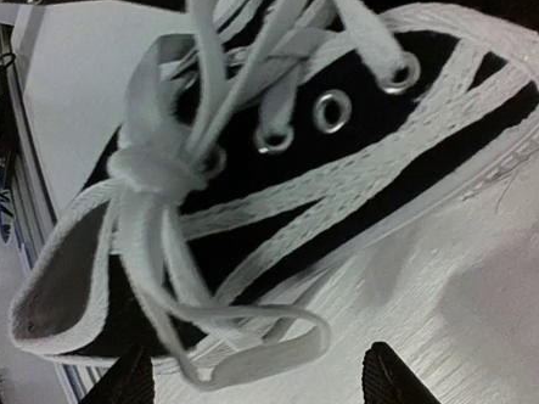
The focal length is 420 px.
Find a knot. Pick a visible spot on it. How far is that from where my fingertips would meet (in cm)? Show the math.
Where the fingertips would meet: pixel (268, 361), depth ≈ 9.4 cm
Knot: pixel (147, 169), depth ≈ 7.7 cm
Ahead = object depth - fingertip depth = 7.7 - 9.4 = -1.7 cm
Right of the fingertips ≈ -2.3 cm
Down from the fingertips ≈ -4.8 cm
Distance = √(ahead² + right² + down²) = √((-1.7)² + (-2.3)² + (-4.8)²) = 5.6 cm
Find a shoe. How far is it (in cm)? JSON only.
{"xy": [409, 44], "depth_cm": 7.4}
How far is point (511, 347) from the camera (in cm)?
9.5
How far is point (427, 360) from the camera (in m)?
0.112
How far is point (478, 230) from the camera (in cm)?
10.6
